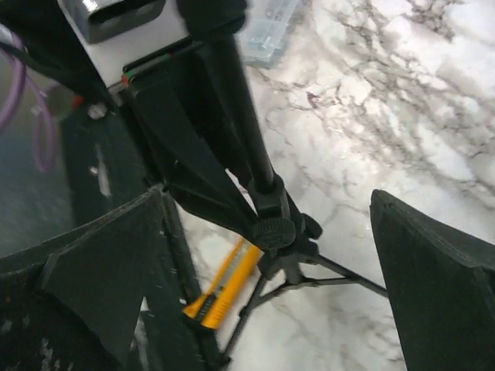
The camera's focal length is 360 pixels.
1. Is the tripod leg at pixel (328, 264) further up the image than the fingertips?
No.
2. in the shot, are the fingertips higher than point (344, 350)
Yes.
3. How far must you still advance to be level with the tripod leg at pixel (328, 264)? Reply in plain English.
The tripod leg at pixel (328, 264): 2.2 cm.
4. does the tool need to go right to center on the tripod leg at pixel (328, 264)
yes
